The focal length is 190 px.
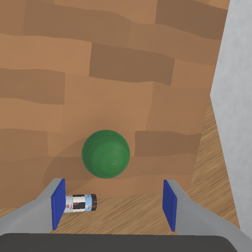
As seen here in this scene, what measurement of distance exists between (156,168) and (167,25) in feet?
0.642

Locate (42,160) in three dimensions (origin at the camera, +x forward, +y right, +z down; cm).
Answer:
(23.1, -10.2, 4.2)

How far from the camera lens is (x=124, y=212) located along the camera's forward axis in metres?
0.298

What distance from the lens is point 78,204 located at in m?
0.241

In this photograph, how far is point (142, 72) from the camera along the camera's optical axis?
25.0cm

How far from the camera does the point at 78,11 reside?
20.6cm

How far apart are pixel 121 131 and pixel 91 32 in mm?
124

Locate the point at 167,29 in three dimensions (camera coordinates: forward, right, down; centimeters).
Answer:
(24.8, 5.2, -12.1)

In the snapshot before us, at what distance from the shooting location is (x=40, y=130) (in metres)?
0.222

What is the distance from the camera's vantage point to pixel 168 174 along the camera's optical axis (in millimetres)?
307

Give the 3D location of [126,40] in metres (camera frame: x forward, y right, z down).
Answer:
(0.232, 0.000, -0.101)

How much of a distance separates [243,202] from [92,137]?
161.6 cm

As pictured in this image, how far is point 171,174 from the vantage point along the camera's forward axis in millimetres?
310

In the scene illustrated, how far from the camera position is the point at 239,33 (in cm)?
106.6

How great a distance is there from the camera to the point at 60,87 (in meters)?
0.218
